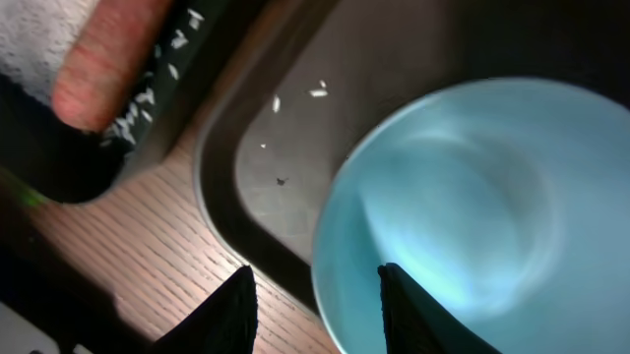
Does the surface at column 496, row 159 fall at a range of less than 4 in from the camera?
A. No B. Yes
A. No
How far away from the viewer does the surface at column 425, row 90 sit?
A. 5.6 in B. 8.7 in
A. 5.6 in
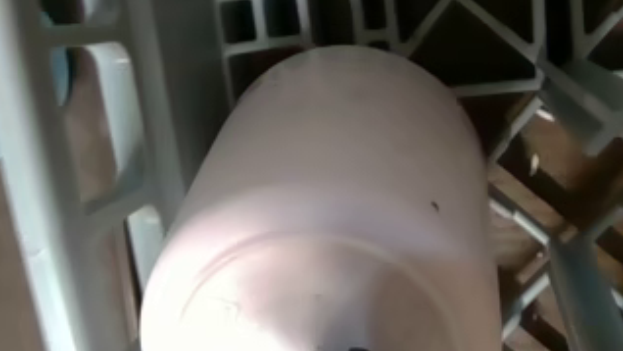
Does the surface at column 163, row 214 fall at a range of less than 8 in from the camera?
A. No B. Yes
B. Yes
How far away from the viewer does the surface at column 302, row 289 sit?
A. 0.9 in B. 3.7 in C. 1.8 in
B. 3.7 in
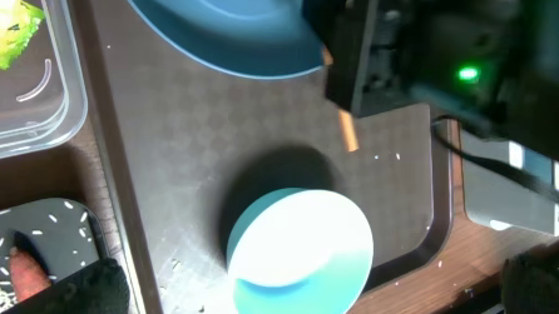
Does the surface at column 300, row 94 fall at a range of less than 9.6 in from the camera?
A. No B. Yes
A. No
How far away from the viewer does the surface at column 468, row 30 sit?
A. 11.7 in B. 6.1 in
B. 6.1 in
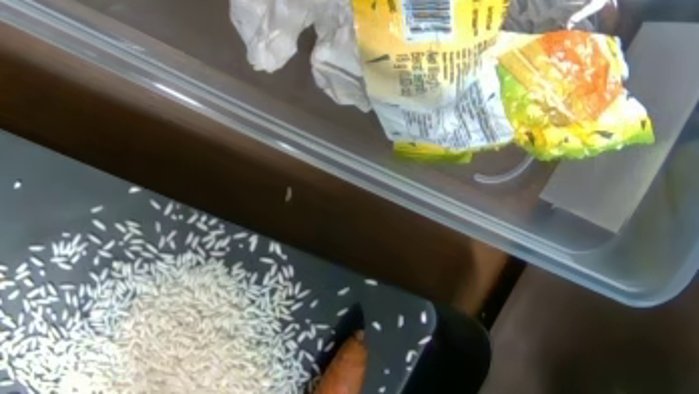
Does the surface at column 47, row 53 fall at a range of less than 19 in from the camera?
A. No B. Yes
B. Yes
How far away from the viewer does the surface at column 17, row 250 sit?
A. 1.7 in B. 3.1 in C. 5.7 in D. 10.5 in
D. 10.5 in
